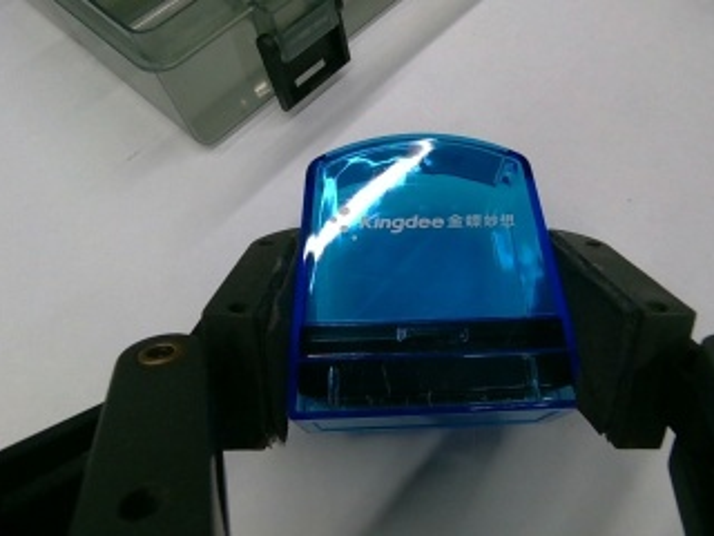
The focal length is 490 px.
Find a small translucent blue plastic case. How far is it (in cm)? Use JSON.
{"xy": [433, 340], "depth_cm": 8.3}
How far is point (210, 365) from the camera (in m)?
0.075
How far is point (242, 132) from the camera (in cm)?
14.5
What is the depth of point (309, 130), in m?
0.145
